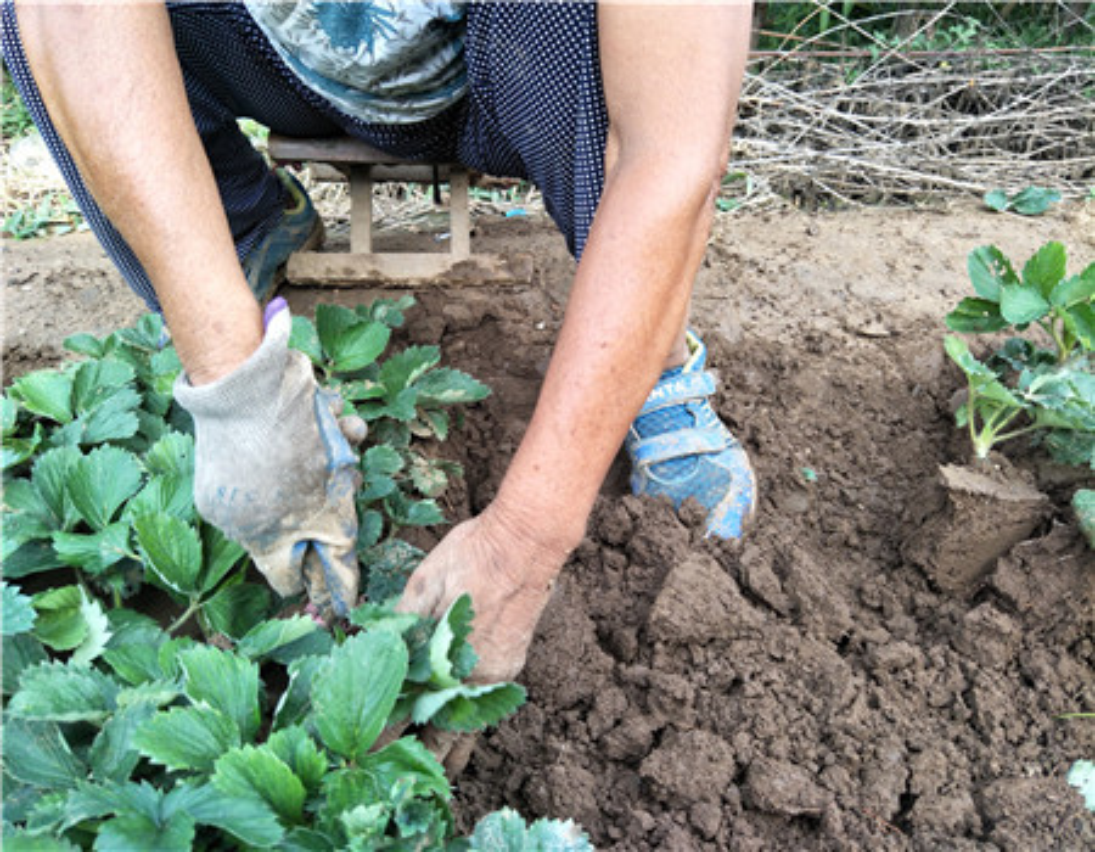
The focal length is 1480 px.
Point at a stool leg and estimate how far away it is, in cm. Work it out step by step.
Location: (458, 213)
Edges: (453, 166), (461, 256)
Size in pixels = sqrt((461 - 453)^2 + (256 - 166)^2) = 90 px
True size ≈ 8.2 cm
Depth = focal length * true size / size in pixels = 1480 * 8.2 / 90 = 134.8 cm
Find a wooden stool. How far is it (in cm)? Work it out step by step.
Location: (361, 225)
Edges: (271, 157), (529, 281)
Size in pixels = sqrt((529 - 271)^2 + (281 - 157)^2) = 286 px
True size ≈ 25.5 cm
Depth = focal length * true size / size in pixels = 1480 * 25.5 / 286 = 132.0 cm
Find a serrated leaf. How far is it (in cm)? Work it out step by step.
Location: (358, 692)
Edges: (332, 750), (385, 631)
Size in pixels = sqrt((385 - 332)^2 + (750 - 631)^2) = 130 px
True size ≈ 7.2 cm
Depth = focal length * true size / size in pixels = 1480 * 7.2 / 130 = 82.0 cm
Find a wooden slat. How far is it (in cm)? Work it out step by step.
Location: (407, 268)
Edges: (288, 268), (531, 271)
Size in pixels = sqrt((531 - 288)^2 + (271 - 268)^2) = 243 px
True size ≈ 21.7 cm
Depth = focal length * true size / size in pixels = 1480 * 21.7 / 243 = 132.2 cm
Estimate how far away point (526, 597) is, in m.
0.888
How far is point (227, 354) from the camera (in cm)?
90.5
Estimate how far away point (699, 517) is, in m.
1.071
